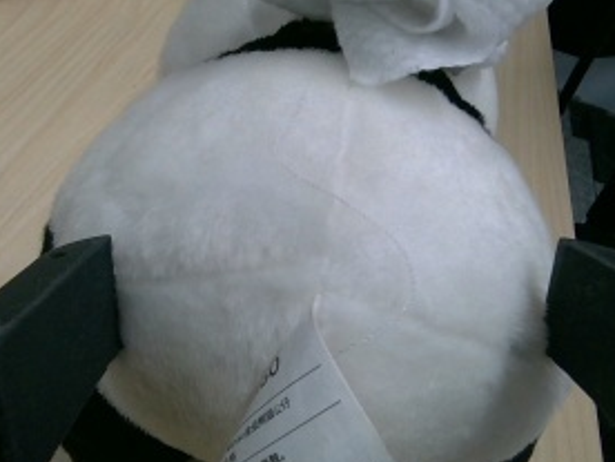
1. Not the pixel distance, the real one: how far is the printed care label seen at (304, 431) from the round white rump seen at (304, 282)?
A: 2.4 cm
B: 3.8 cm
A: 2.4 cm
2. How far off is the surface at (47, 425) from whoever took this picture?
A: 14.7 cm
B: 6.8 cm
C: 31.7 cm
D: 68.3 cm
B: 6.8 cm
3. What is the distance between the camera and the round white rump seen at (304, 282)?
A: 8.5 cm
B: 4.2 cm
C: 2.0 cm
A: 8.5 cm
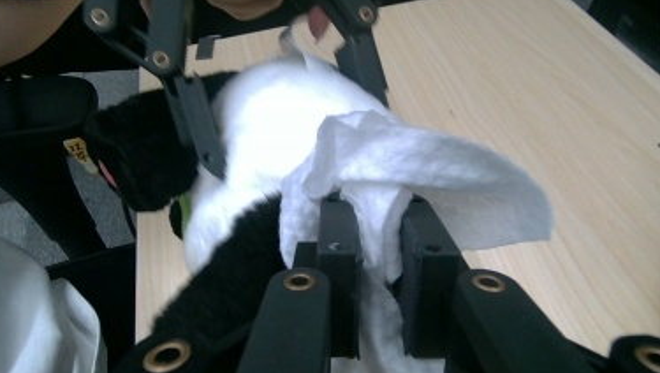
4. Not the pixel distance, the real one: how far is the surface at (342, 134) from the white wipe seen at (435, 180)?
A: 2.7 cm
B: 5.9 cm
A: 2.7 cm
5. How far off is the white wipe seen at (435, 180) from whoever took this picture?
A: 14.1 cm
B: 6.9 cm
C: 9.9 cm
C: 9.9 cm
6. What is the distance between the camera and the surface at (611, 25)?
A: 161.5 cm
B: 277.5 cm
A: 161.5 cm
